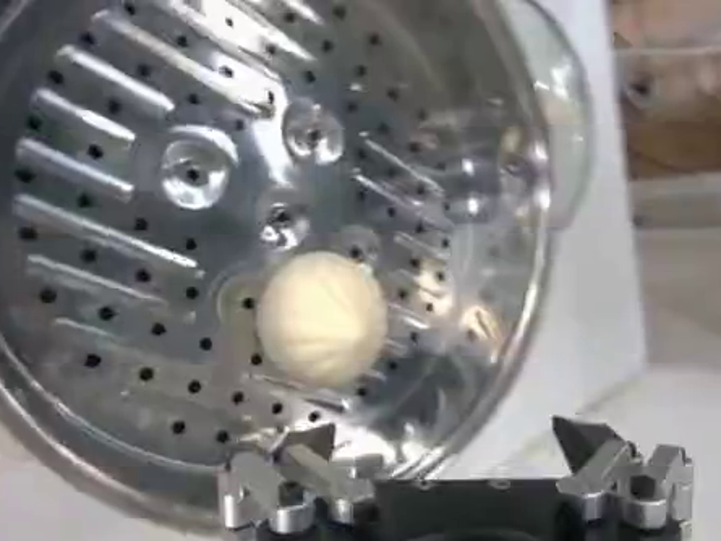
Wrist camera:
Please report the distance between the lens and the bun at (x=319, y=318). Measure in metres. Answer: Roughly 0.271 metres.
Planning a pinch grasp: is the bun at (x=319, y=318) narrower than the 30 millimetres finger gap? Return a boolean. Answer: False
